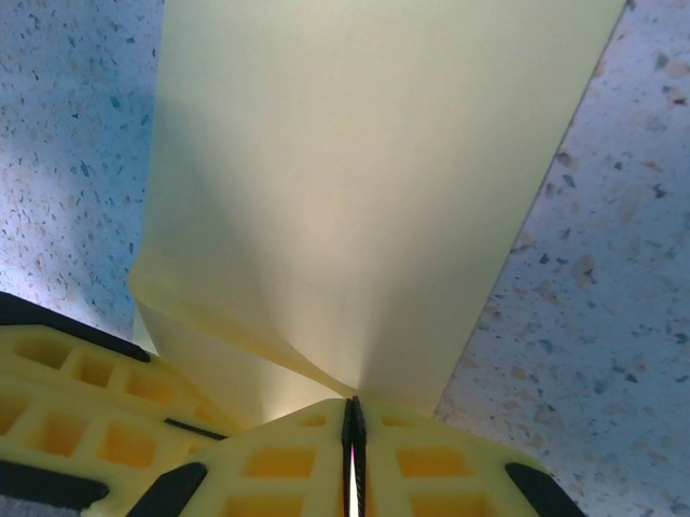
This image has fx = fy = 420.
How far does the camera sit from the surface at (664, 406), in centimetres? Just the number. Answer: 7.2
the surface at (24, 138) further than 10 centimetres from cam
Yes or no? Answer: Yes.
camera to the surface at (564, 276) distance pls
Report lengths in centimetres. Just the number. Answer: 7.4
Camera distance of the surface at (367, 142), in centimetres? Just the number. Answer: 8.6
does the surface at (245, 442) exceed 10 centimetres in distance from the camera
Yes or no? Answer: No.
